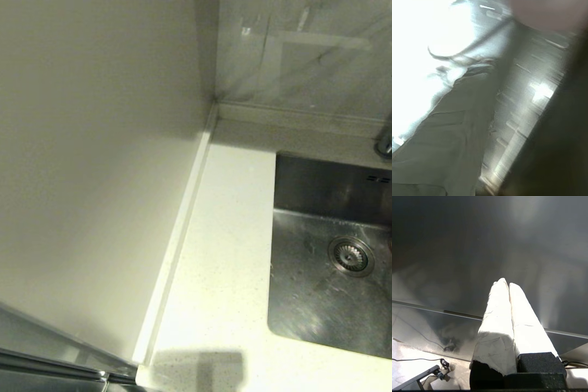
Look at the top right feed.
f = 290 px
Where along the depth axis is the spot at pixel 433,97, counting from the camera?
42.8 cm
Camera-to-spot at pixel 424,54 range?
41.0 cm
Let me know the depth of the spot at pixel 406,82.
41.9 cm
What's the depth of the spot at pixel 454,41 in this frame?
40.8 cm
Give me the range from the camera to the spot at pixel 419,52.
40.9 cm
If I'm looking through this camera, how far away is the spot at pixel 402,88?
41.9 cm
What's the depth to the spot at pixel 401,72?
41.3 cm
